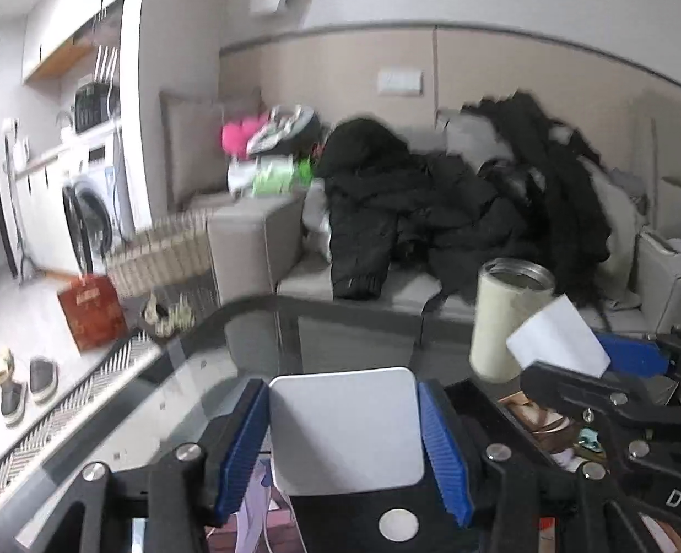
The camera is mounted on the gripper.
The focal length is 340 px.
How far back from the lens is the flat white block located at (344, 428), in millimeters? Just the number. 106
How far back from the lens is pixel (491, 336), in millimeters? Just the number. 337
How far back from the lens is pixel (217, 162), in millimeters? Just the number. 1271
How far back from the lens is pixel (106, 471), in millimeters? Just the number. 60
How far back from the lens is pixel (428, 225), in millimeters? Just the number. 840
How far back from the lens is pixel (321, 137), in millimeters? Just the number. 1226
